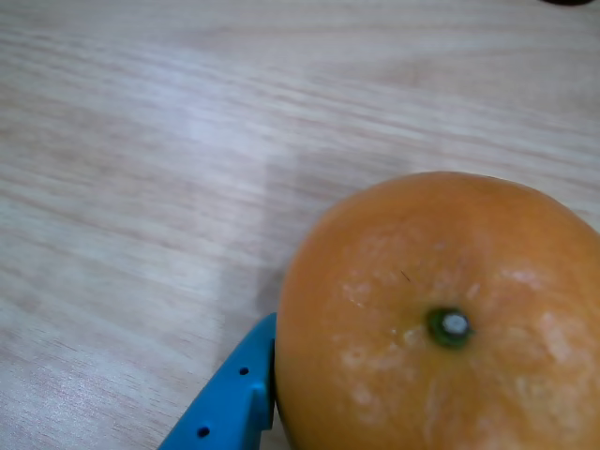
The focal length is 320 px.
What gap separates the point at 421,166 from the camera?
14.5 cm

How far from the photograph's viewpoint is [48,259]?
0.147 meters

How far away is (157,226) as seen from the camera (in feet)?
0.481

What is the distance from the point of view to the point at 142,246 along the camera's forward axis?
14.5cm

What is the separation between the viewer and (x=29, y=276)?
14.6 centimetres

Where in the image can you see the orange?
(442,318)

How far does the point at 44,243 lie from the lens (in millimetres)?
149

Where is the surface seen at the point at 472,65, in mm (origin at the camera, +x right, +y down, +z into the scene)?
(94, -86, 154)

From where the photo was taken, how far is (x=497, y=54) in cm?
15.5

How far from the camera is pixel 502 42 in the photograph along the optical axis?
0.514 feet
